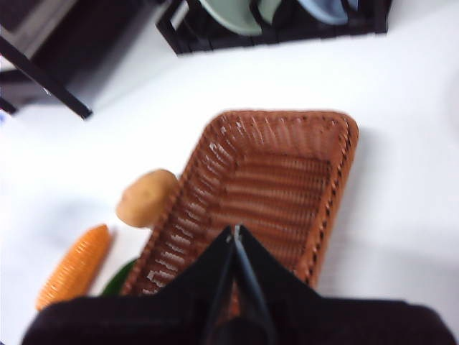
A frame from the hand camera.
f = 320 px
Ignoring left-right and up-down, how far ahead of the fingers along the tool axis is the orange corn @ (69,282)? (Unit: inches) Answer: roughly 9.1 in
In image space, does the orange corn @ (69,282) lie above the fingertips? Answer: nope
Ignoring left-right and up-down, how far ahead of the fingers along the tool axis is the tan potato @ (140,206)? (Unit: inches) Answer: roughly 9.3 in
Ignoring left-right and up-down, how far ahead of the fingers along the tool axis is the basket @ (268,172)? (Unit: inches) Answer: roughly 10.6 in
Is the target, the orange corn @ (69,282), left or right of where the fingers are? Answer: left
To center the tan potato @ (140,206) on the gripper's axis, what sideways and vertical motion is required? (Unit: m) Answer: left 0.114 m; down 0.110 m
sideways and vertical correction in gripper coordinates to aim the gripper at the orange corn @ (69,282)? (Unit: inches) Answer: left 8.6 in; down 8.6 in
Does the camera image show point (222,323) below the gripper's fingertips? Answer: yep
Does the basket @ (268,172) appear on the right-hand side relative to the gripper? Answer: yep
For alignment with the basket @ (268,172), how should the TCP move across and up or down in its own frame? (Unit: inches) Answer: right 1.7 in; down 3.1 in
